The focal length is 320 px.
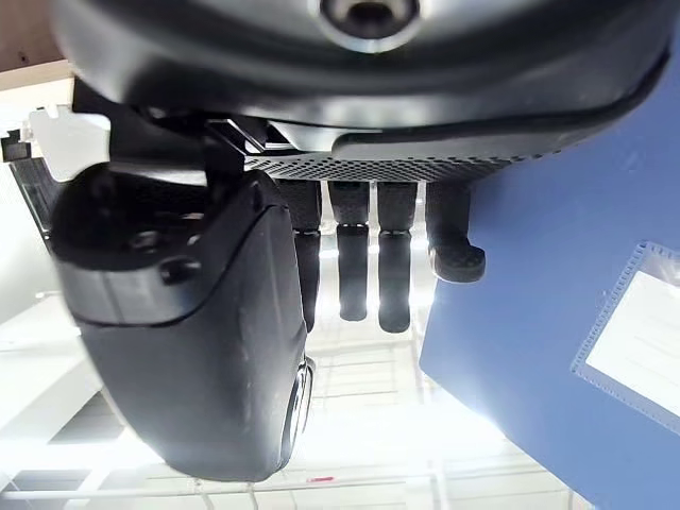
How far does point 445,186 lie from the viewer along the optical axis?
0.132 m

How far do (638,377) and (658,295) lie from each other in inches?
1.52

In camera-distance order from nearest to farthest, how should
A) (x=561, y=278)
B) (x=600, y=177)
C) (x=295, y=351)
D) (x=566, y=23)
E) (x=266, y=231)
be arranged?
(x=566, y=23)
(x=266, y=231)
(x=295, y=351)
(x=600, y=177)
(x=561, y=278)

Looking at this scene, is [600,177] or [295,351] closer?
[295,351]

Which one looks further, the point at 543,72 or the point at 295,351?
the point at 295,351

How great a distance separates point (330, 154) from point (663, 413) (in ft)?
0.545

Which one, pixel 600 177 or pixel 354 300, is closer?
pixel 600 177

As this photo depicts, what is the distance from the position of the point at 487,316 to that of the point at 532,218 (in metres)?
0.055

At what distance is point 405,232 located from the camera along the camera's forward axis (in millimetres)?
139

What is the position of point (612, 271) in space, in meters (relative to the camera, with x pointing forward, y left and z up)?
(0.115, -0.095, -0.004)

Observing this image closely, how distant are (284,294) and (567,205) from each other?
10.5 centimetres

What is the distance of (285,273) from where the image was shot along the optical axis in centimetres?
7.3

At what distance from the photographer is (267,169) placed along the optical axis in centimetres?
8.0

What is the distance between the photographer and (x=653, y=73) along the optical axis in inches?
1.77

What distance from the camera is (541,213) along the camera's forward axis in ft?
0.390

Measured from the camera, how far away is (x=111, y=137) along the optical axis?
1.87 inches

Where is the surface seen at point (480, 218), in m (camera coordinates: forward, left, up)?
(0.135, -0.056, 0.018)

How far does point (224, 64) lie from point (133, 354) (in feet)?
0.144

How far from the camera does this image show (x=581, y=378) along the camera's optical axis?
139 millimetres

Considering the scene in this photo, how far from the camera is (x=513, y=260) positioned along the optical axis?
134 millimetres

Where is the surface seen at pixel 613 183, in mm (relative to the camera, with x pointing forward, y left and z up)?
(102, -85, 25)

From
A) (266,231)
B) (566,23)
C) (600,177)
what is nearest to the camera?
(566,23)

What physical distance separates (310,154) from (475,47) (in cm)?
3.8
